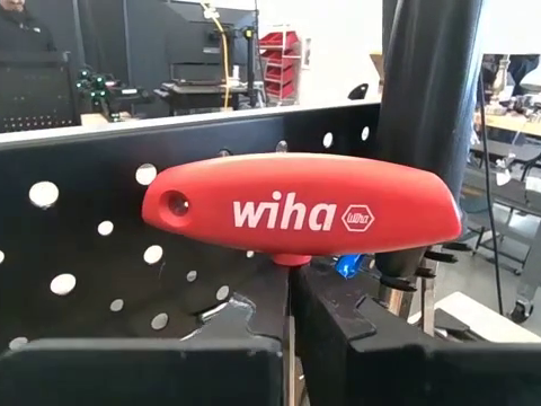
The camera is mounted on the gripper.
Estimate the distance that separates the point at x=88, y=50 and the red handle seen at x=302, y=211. Best guess: 3.081 m.
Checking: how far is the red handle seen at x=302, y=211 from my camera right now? Looks like 0.089 m.
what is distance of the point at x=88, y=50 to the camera Estimated at 2.624 m.
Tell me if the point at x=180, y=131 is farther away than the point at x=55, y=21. no
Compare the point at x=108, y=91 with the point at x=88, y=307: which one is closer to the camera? The point at x=88, y=307, I think.
